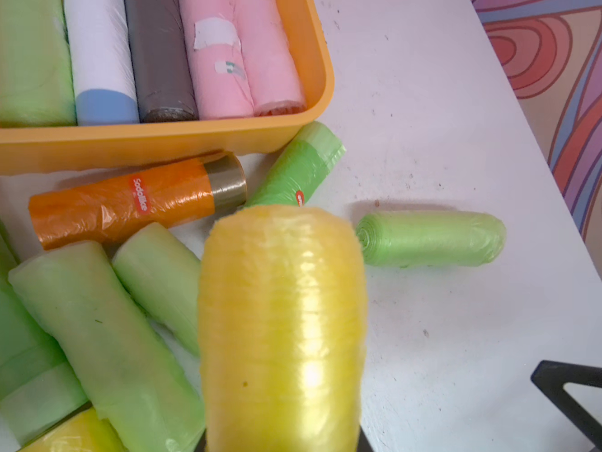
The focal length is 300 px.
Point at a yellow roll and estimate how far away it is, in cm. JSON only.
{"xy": [282, 326], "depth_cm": 5.9}
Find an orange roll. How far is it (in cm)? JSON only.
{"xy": [135, 200], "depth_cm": 21.3}
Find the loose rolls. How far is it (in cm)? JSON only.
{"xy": [99, 326], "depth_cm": 17.9}
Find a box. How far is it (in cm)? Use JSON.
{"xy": [71, 147], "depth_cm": 18.9}
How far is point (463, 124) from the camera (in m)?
0.399
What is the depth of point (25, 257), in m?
0.219
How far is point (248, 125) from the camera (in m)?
0.215
